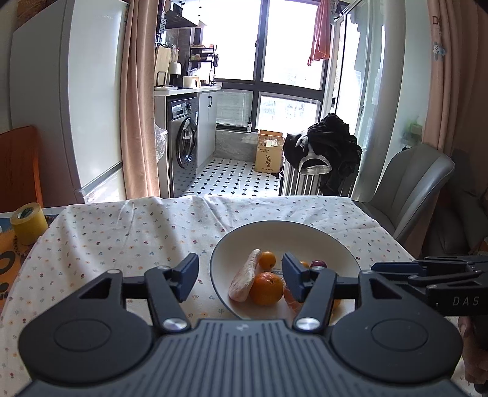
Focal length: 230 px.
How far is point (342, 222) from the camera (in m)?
0.445
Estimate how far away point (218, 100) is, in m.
2.608
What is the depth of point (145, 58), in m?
0.913
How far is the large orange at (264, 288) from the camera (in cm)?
26.6
